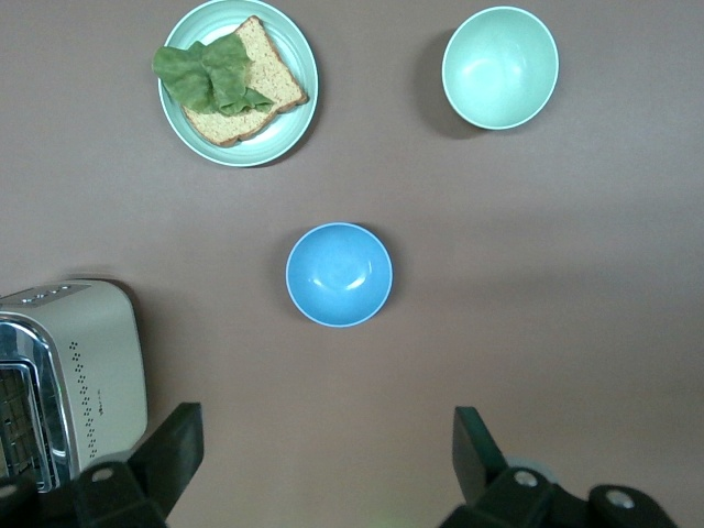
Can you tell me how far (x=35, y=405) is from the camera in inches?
17.66

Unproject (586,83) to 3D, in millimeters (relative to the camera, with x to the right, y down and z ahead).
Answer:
(297, -238, 542)

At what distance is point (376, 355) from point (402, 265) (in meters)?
0.136

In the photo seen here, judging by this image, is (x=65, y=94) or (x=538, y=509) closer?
(x=538, y=509)

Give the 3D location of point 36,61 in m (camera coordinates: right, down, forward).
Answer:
(-0.409, -0.267, 0.544)

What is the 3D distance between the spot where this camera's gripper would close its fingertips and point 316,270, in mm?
423

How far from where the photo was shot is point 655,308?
59.3 cm

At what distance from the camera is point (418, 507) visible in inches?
25.81

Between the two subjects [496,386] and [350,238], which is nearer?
[350,238]

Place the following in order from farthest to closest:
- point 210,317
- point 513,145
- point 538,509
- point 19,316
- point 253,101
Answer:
point 210,317, point 513,145, point 253,101, point 19,316, point 538,509

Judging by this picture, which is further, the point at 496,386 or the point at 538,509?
the point at 496,386

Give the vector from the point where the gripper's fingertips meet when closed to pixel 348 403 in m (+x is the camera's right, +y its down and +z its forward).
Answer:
(0.000, 0.135, 0.462)

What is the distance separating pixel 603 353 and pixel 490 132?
353 mm

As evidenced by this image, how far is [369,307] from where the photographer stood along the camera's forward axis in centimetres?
55.8

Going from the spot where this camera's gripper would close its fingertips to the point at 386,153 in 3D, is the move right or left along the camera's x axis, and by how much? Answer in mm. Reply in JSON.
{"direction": "right", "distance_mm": 51}

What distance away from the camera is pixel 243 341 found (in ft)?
2.010

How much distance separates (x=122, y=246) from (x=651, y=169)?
0.723 meters

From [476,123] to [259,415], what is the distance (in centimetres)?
50.0

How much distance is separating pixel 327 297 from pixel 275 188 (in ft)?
0.533

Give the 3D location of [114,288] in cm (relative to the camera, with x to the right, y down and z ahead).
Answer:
(-32.5, 2.7, 57.3)

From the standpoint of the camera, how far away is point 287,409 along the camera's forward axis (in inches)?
24.80

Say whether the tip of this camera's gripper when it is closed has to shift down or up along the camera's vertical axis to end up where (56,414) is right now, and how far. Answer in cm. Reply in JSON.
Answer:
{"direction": "down", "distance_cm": 9.2}

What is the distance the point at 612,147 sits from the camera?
556 mm

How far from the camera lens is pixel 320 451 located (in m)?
0.641

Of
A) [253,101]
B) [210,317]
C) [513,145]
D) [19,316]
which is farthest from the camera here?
[210,317]

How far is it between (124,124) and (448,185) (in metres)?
0.435

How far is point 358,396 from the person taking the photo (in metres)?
0.625
